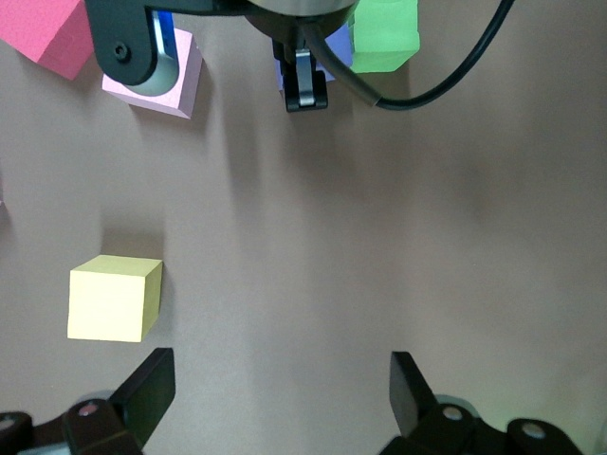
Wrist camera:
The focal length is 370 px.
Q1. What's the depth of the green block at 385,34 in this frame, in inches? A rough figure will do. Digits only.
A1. 12

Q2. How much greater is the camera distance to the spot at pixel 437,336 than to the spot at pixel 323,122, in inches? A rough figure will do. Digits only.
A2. 2

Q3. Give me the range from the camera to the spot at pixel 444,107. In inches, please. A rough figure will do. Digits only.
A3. 15

